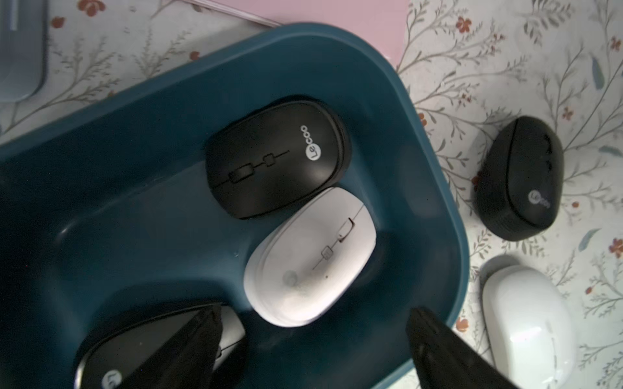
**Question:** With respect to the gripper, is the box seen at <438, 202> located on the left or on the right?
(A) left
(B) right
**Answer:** B

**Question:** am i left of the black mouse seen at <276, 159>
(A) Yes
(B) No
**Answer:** B

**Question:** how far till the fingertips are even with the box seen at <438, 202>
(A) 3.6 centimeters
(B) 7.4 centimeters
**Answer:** A

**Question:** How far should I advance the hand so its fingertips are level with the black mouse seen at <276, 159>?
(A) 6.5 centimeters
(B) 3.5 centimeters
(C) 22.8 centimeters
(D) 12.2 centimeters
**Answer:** A

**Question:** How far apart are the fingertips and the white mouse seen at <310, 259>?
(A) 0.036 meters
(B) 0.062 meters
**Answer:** A

